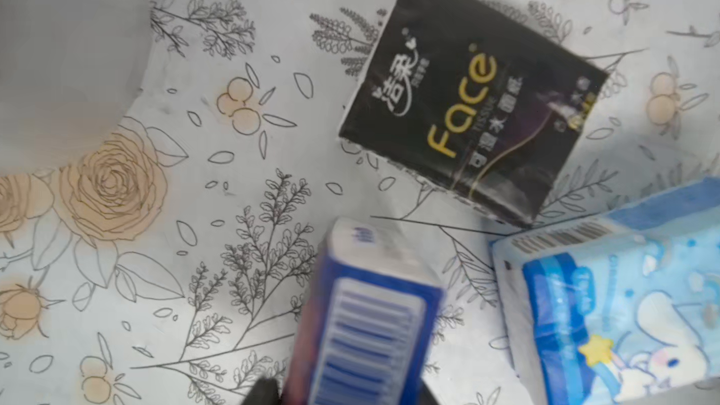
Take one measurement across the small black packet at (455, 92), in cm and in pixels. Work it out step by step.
Actual size ≈ 6.0 cm
Endpoints: (374, 50), (569, 152)
Size in the image = √((569 - 374)² + (152 - 50)²) = 220 px
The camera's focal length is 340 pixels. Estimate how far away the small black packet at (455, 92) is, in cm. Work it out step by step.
Distance = focal length · actual size / size in the image = 340 · 6.0 / 220 = 9.3 cm
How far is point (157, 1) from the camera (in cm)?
11.1
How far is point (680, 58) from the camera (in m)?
0.115
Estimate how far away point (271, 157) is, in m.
0.117
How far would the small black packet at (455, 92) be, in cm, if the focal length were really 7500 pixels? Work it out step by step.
Distance = focal length · actual size / size in the image = 7500 · 6.0 / 220 = 204.5 cm
